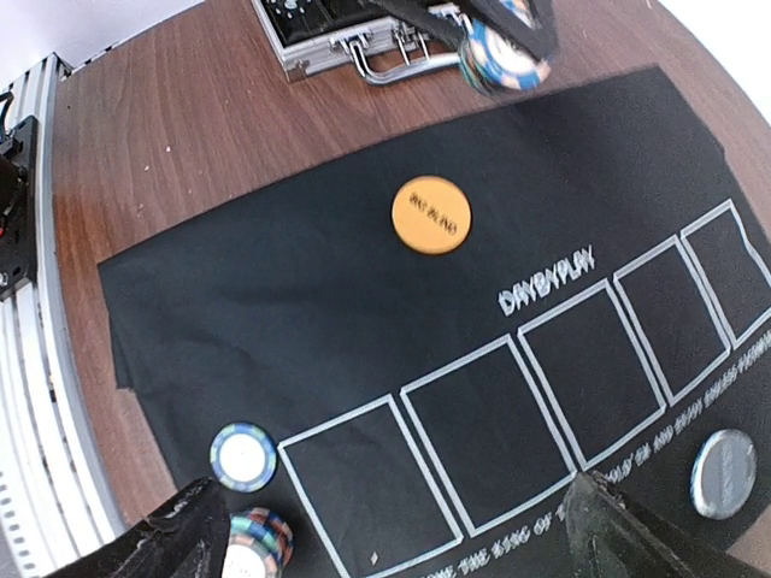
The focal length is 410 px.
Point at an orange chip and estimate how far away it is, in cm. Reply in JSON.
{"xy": [431, 211], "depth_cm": 25.0}
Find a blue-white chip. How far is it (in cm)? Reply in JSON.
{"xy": [242, 454], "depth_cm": 20.9}
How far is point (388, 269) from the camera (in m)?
0.243
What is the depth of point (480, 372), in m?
0.227
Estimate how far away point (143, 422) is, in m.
0.218
